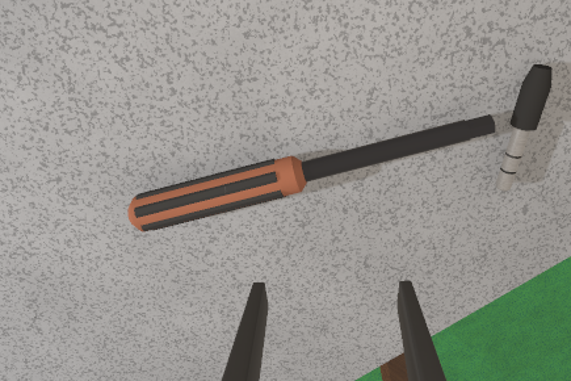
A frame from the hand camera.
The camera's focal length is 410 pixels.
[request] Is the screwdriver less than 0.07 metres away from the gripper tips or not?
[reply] Yes.
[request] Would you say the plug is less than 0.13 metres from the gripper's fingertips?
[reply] Yes.
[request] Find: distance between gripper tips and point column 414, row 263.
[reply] Approximately 0.097 metres.
